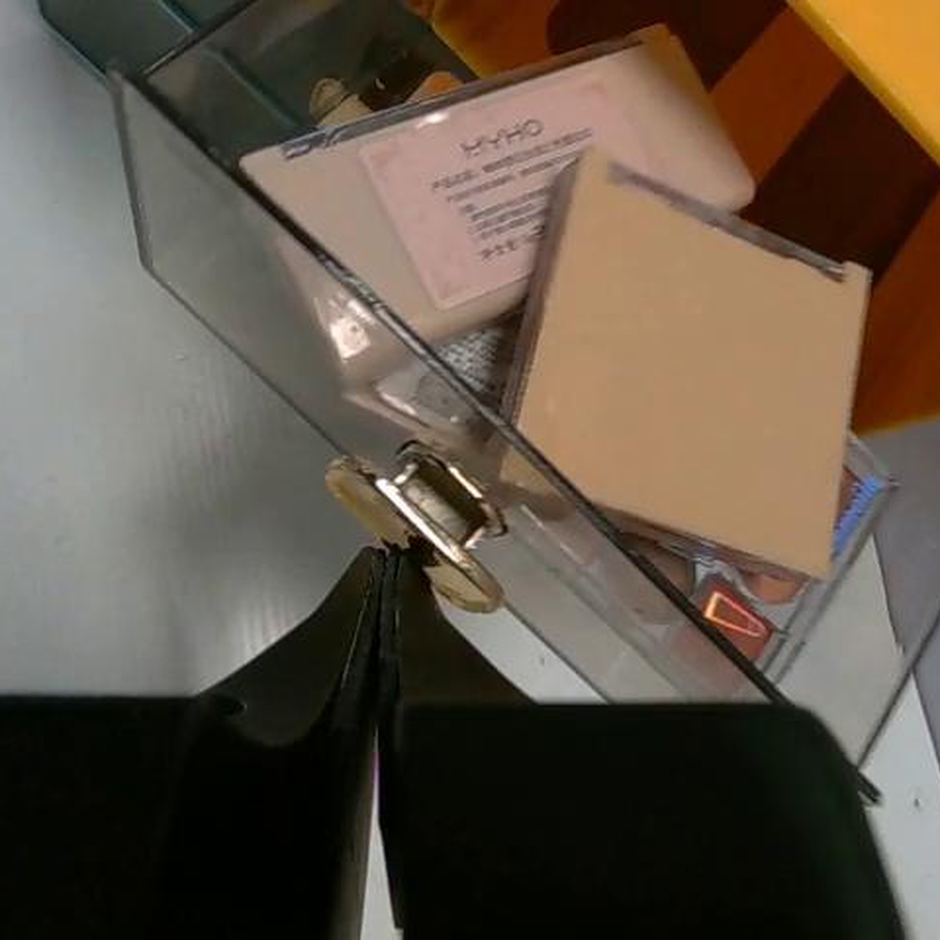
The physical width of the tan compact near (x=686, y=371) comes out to 0.065 meters.
